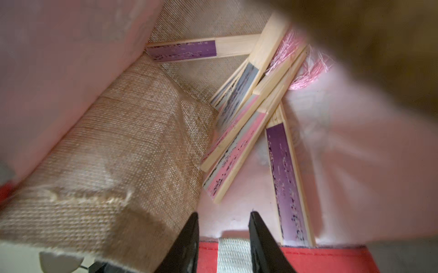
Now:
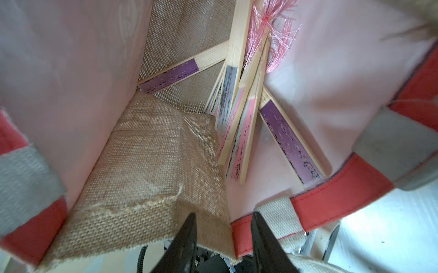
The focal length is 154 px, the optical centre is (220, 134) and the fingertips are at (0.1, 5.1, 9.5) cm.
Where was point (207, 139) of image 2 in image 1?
[200, 134]
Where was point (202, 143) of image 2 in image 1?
[192, 136]
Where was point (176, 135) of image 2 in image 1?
[164, 121]
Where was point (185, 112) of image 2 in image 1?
[189, 95]
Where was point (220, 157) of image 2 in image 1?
[204, 162]
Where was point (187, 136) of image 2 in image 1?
[177, 124]
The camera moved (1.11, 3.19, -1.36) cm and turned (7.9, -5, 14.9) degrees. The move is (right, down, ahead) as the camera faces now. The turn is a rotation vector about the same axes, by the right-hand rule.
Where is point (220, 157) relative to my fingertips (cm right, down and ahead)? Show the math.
Match in image 1: (204, 162)
Lens distortion: small
With the camera's turn undone = (204, 162) rotated by (-7.9, 5, -14.9) degrees = (228, 186)
Parallax in y = 186 - 157 = 29 px
Pixels from centre = 186 - 134 = 52 px
Depth = (focal length * move down - pixels from centre * move ahead) / parallax = (154 * 3.19 - 52 * (-1.36)) / 29 = (491.26 - (-70.72)) / 29 = 561.98 / 29 = 19.4 cm
Right of the camera = (x - centre x) * depth / focal length = (220 - 220) * 19.4 / 154 = 0.0 cm
Down from the camera = (y - centre y) * depth / focal length = (157 - 134) * 19.4 / 154 = 2.9 cm
Offset = (right, down, depth) - fingertips = (0.0, 2.9, 19.4) - (0.1, 5.1, 9.5) = (-0.1, -2.2, 9.9) cm
If I closed now, would that point be between the fingertips? no
